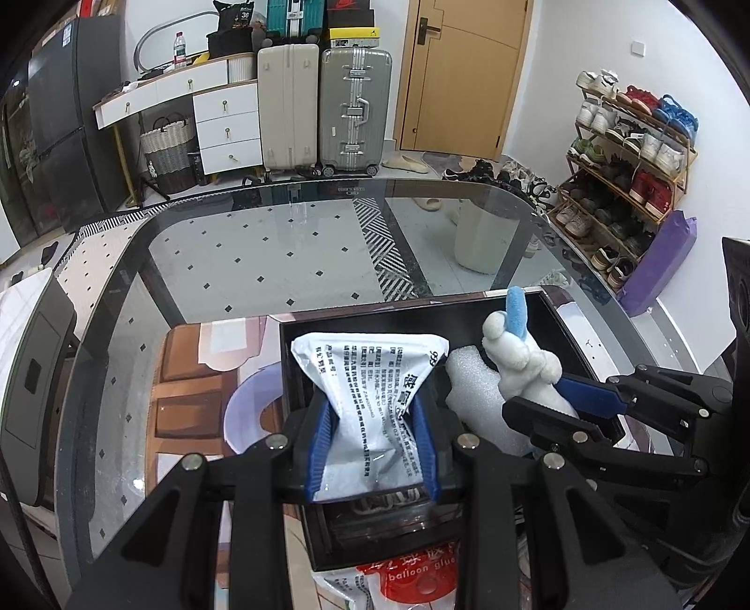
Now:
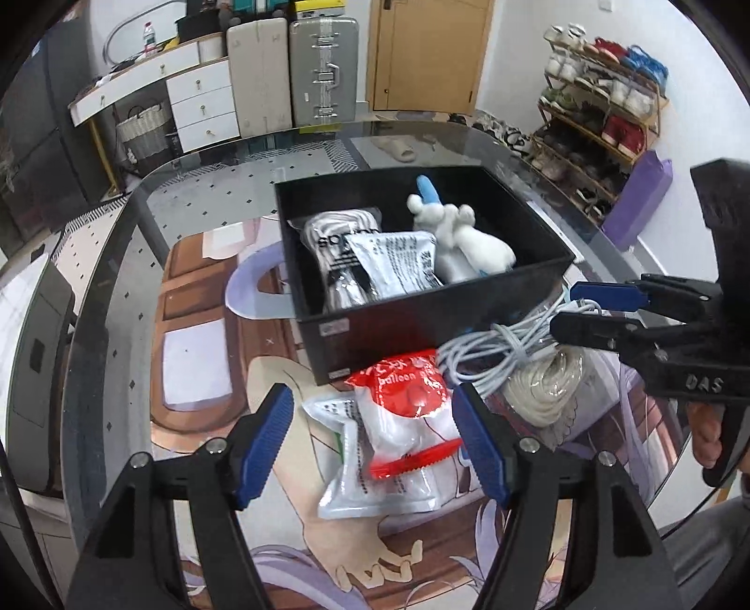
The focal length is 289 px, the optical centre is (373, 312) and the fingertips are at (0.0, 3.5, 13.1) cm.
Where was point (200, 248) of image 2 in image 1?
[196, 348]
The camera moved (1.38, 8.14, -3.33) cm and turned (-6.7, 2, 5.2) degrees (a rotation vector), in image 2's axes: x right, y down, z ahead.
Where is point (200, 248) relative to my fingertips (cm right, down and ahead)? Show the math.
Match in image 1: (196, 348)
Lens distortion: too large to triangulate
Estimated depth ≈ 24.0 cm
Right of the camera ≈ -16.8 cm
Down from the camera ≈ -6.2 cm
From the fingertips = (right, down, depth) - fingertips = (-16.8, -6.2, 24.0) - (0.0, 3.5, 13.1) = (-16.8, -9.7, 10.9) cm
Between the fingers? no
